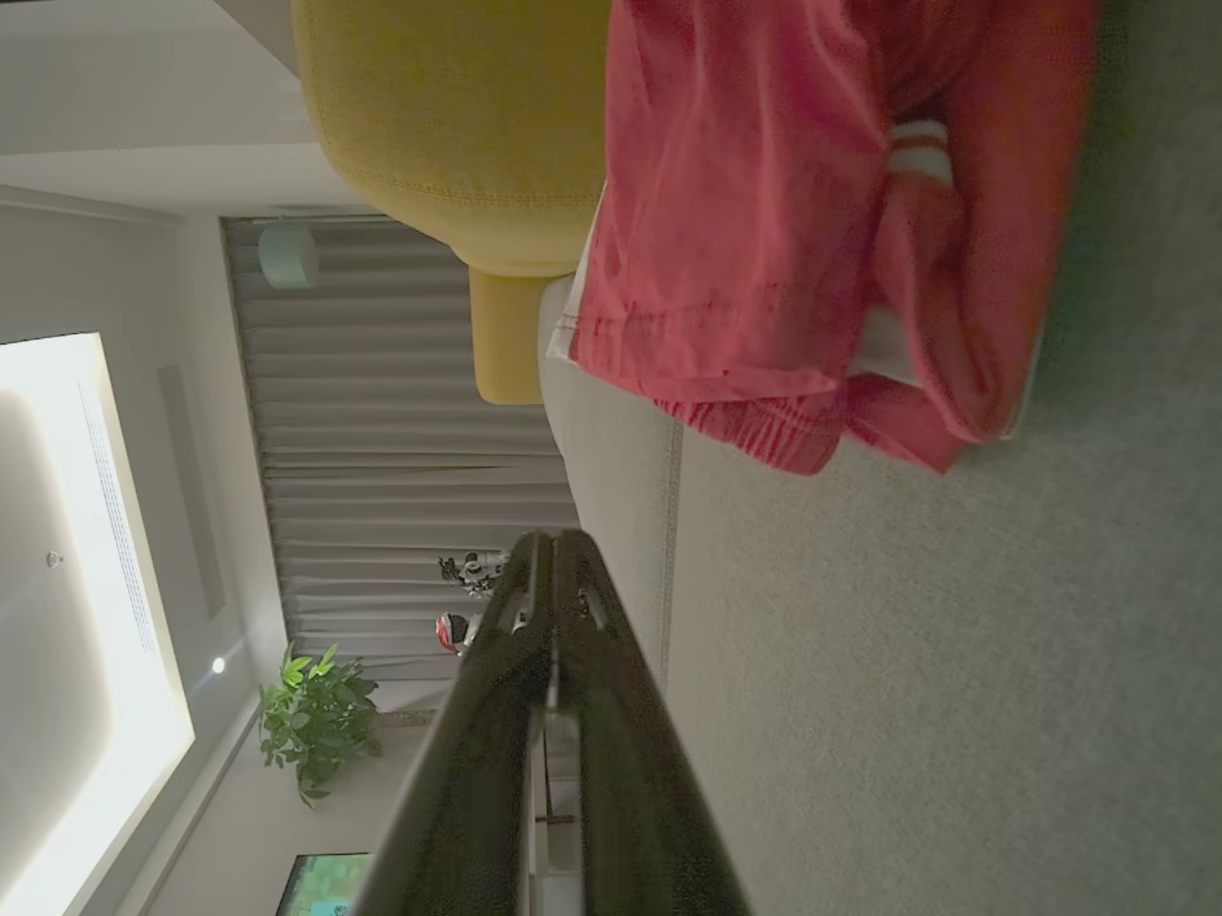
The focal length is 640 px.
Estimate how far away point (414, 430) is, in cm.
396.1
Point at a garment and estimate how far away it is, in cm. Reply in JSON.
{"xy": [775, 227], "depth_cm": 13.4}
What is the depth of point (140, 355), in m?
3.253
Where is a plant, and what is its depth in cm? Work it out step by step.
Position in the image: (315, 710)
Endpoints: (266, 755), (363, 677)
Size in the image = sqrt((363 - 266)**2 + (755 - 677)**2) = 124 px
Actual size ~ 70.8 cm
Depth = focal length * actual size / size in the image = 640 * 70.8 / 124 = 365.4 cm
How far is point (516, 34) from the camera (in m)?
0.476
